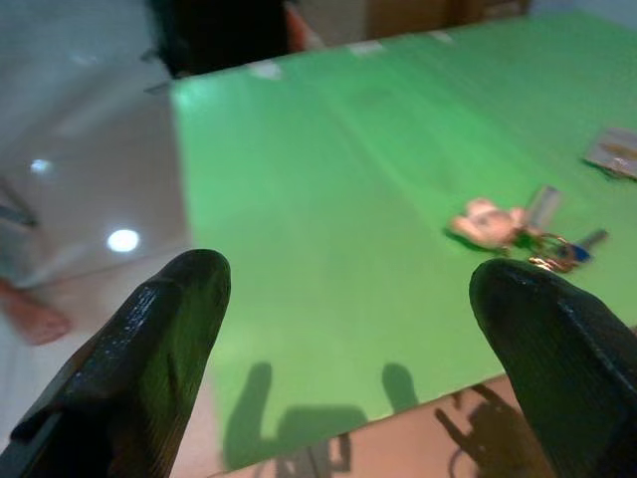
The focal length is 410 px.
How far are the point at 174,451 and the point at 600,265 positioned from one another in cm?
30.0

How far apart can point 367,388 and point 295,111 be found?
0.305 metres

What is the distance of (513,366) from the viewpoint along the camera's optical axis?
0.085 meters

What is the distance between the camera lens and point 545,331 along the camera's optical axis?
0.073 meters

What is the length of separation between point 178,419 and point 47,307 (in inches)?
39.66

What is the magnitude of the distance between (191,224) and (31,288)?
82.0 cm

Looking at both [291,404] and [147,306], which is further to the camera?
[291,404]

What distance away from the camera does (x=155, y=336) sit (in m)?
0.064

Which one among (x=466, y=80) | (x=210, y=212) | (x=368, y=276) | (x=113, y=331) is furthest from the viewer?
(x=466, y=80)

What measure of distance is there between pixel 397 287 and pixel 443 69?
0.335 m

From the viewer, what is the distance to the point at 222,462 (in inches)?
8.22

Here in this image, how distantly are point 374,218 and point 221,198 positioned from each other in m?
0.131

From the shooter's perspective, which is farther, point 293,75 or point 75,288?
point 75,288

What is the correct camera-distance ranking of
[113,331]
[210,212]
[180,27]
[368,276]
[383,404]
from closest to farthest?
[113,331] → [383,404] → [368,276] → [210,212] → [180,27]

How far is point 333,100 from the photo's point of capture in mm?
445

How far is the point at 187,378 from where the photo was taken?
76mm

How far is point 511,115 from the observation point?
16.31 inches

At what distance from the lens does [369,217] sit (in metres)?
0.319

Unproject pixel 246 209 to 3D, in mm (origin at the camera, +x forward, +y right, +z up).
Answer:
(333, -64, 26)

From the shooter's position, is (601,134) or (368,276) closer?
(368,276)

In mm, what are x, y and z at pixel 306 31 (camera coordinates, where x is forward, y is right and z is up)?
(762, -34, 397)

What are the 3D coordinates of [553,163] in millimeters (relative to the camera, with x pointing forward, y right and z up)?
(355, 203, 68)

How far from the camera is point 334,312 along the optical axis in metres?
0.264
